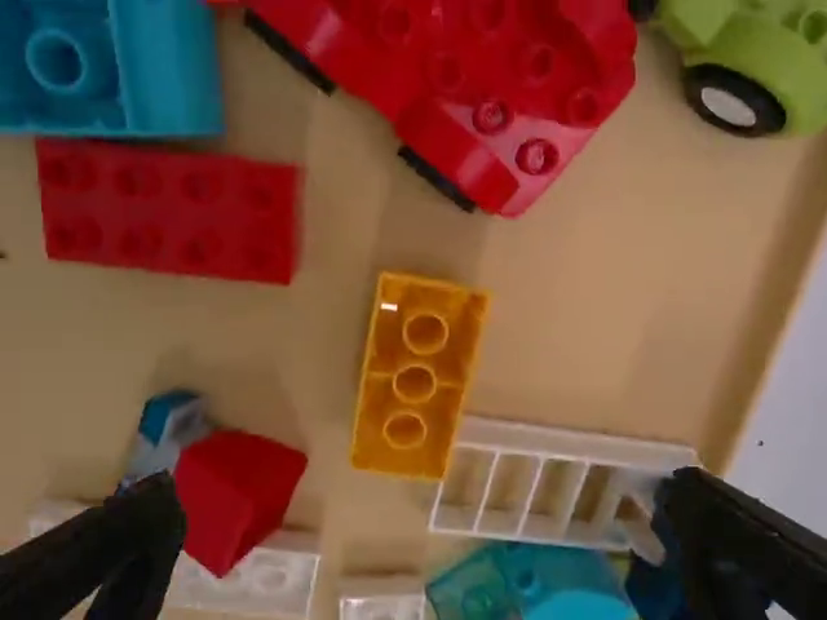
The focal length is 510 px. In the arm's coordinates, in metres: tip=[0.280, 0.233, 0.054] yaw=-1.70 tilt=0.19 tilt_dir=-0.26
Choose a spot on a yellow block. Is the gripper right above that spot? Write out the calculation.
Yellow block: at (427, 322)
Where the gripper would land: (421, 375)
Gap right in the picture ~ 0.002 m
Gap up in the picture ~ 0.016 m
Picture right, in the arm's axes = (cos(yaw), sin(yaw)) = (cos(-1.70), sin(-1.70)) = (-0.129, -0.992)
Picture up, in the arm's axes = (-sin(yaw), cos(yaw)) = (0.992, -0.129)
Move = gap right * picture right + gap up * picture up = 0.002 * (-0.129, -0.992) + 0.016 * (0.992, -0.129) = (0.016, -0.004) m
New position = tip + move = (0.280, 0.233) + (0.016, -0.004) = (0.296, 0.229) m
Length of the move = sqrt(0.016**2 + (-0.004)**2) = 0.016 m
Lined up (within 0.02 m)? 0.016 < 0.02, so yes
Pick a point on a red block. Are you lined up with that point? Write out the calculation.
Red block: at (142, 207)
Where the gripper would land: (421, 375)
Gap right in the picture ~ -0.074 m
Gap up in the picture ~ 0.052 m
Picture right, in the arm's axes = (cos(yaw), sin(yaw)) = (cos(-1.70), sin(-1.70)) = (-0.129, -0.992)
Picture up, in the arm's axes = (-sin(yaw), cos(yaw)) = (0.992, -0.129)
Move = gap right * picture right + gap up * picture up = -0.074 * (-0.129, -0.992) + 0.052 * (0.992, -0.129) = (0.061, 0.067) m
New position = tip + move = (0.280, 0.233) + (0.061, 0.067) = (0.341, 0.300) m
Length of the move = sqrt(0.061**2 + 0.067**2) = 0.091 m
Lined up (within 0.02 m)? 0.091 >= 0.02, so no
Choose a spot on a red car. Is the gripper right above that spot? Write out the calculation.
Red car: at (492, 89)
Where the gripper would land: (421, 375)
Gap right in the picture ~ 0.018 m
Gap up in the picture ~ 0.079 m
Picture right, in the arm's axes = (cos(yaw), sin(yaw)) = (cos(-1.70), sin(-1.70)) = (-0.129, -0.992)
Picture up, in the arm's axes = (-sin(yaw), cos(yaw)) = (0.992, -0.129)
Move = gap right * picture right + gap up * picture up = 0.018 * (-0.129, -0.992) + 0.079 * (0.992, -0.129) = (0.076, -0.028) m
New position = tip + move = (0.280, 0.233) + (0.076, -0.028) = (0.356, 0.205) m
Length of the move = sqrt(0.076**2 + (-0.028)**2) = 0.081 m
Lined up (within 0.02 m)? 0.081 >= 0.02, so no
